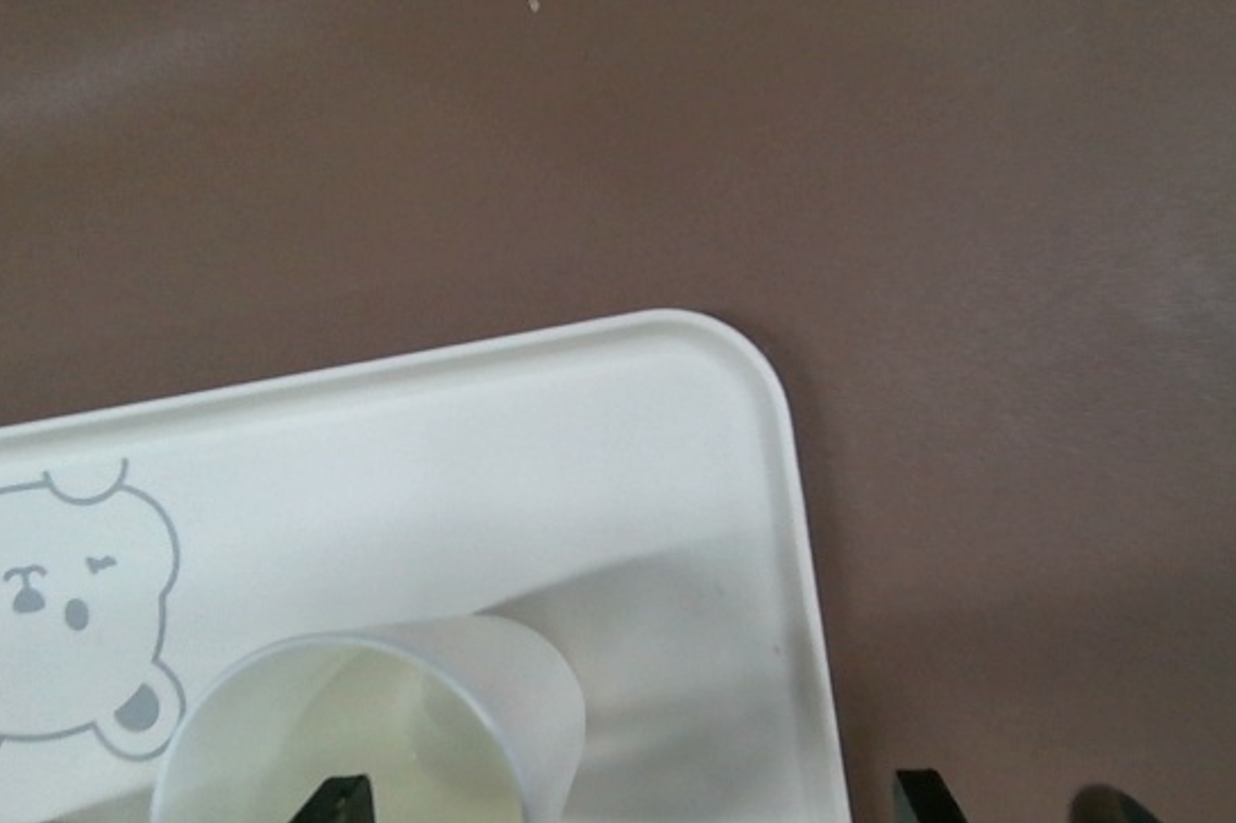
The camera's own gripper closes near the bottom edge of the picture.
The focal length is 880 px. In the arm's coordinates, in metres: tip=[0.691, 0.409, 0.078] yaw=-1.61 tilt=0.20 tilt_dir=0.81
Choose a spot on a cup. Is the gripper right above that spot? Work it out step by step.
Cup: pixel (339, 694)
Going straight down, the gripper lands at: (692, 686)
Offset right in the picture ≈ -0.087 m
Offset up in the picture ≈ 0.004 m
Picture right, in the arm's axes = (cos(yaw), sin(yaw)) = (cos(-1.61), sin(-1.61)) = (-0.039, -0.999)
Picture up, in the arm's axes = (-sin(yaw), cos(yaw)) = (0.999, -0.039)
Move = offset right * picture right + offset up * picture up = -0.087 * (-0.039, -0.999) + 0.004 * (0.999, -0.039) = (0.007, 0.087) m
Target = tip + move = (0.691, 0.409) + (0.007, 0.087) = (0.698, 0.496) m
Length of the move = sqrt(0.007^2 + 0.087^2) = 0.087 m
Lined up (within 0.02 m)? 0.087 >= 0.02, so no
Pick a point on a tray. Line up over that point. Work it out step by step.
Tray: pixel (586, 484)
Going straight down, the gripper lands at: (692, 686)
Offset right in the picture ≈ -0.029 m
Offset up in the picture ≈ 0.056 m
Picture right, in the arm's axes = (cos(yaw), sin(yaw)) = (cos(-1.61), sin(-1.61)) = (-0.039, -0.999)
Picture up, in the arm's axes = (-sin(yaw), cos(yaw)) = (0.999, -0.039)
Move = offset right * picture right + offset up * picture up = -0.029 * (-0.039, -0.999) + 0.056 * (0.999, -0.039) = (0.057, 0.027) m
Target = tip + move = (0.691, 0.409) + (0.057, 0.027) = (0.748, 0.436) m
Length of the move = sqrt(0.057^2 + 0.027^2) = 0.063 m
Lined up to begin with (within 0.02 m)? 0.063 >= 0.02, so no
